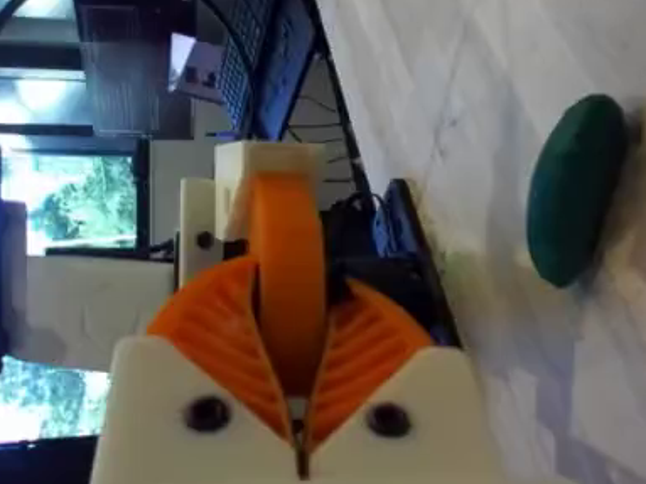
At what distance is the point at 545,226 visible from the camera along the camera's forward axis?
29.0cm

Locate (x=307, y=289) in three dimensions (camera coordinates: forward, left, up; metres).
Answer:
(0.176, 0.004, -0.014)

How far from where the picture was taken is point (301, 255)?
0.588 ft

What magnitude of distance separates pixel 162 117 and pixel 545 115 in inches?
72.24

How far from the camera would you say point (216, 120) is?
2.26 meters

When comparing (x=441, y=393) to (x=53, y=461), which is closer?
(x=441, y=393)

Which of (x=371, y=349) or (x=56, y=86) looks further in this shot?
(x=56, y=86)

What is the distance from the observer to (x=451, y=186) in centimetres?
44.7

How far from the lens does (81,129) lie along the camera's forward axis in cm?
296.6

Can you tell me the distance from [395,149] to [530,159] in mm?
204

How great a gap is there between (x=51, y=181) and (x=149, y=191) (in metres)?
0.69

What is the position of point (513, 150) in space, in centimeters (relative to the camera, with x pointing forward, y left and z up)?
(37.0, -11.1, 5.4)

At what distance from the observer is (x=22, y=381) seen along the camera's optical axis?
2.59 m

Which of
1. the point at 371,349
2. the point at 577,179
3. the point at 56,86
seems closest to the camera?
the point at 371,349

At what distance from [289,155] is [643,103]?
0.18 metres

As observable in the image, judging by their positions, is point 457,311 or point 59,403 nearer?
point 457,311

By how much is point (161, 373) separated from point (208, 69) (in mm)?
1822

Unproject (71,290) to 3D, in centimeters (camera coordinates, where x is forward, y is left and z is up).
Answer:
(31.9, 13.3, -2.6)

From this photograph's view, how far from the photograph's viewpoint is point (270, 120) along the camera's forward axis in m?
1.09

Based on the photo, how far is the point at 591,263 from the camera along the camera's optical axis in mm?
305

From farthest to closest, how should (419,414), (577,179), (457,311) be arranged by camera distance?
(457,311) → (577,179) → (419,414)

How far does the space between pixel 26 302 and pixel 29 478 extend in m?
1.77

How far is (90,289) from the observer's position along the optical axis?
316 millimetres
